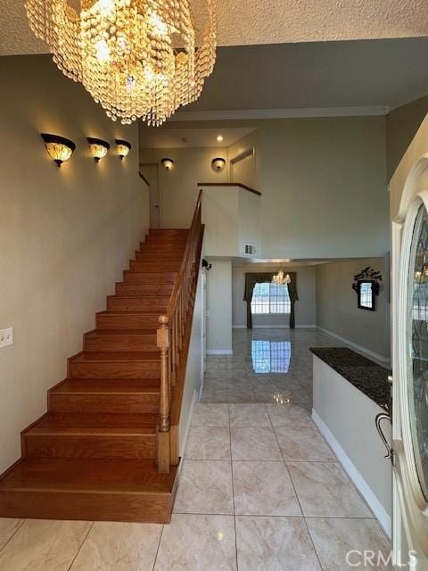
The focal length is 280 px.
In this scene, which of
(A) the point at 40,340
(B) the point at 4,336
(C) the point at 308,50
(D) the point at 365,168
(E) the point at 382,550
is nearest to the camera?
(E) the point at 382,550

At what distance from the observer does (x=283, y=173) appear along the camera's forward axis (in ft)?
19.8

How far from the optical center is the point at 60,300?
2.79 metres

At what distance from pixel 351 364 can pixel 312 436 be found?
889 millimetres

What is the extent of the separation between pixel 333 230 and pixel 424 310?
5470mm

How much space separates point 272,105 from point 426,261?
603 cm

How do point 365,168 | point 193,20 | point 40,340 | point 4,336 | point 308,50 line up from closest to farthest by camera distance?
point 193,20
point 4,336
point 40,340
point 308,50
point 365,168

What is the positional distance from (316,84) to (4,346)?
629cm

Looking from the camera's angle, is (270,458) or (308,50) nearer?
(270,458)

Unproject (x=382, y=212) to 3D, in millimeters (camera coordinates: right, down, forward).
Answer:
(3647, -1569, 5969)

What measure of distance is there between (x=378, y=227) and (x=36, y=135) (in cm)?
624

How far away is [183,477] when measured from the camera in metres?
2.25

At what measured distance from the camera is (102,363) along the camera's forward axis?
2.91 m

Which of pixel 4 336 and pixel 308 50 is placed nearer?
pixel 4 336

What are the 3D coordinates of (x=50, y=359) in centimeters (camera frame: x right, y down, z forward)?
(-155, 70, 262)

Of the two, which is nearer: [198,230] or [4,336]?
[4,336]

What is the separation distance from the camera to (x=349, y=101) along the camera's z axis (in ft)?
18.6

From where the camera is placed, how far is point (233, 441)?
9.04 feet

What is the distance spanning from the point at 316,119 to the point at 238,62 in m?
2.24

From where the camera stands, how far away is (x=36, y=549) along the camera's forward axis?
5.45 ft

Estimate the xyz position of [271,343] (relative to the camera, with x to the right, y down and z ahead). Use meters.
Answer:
(1.69, 1.72, 8.12)

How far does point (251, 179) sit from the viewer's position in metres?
6.48

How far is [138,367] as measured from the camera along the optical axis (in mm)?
2889
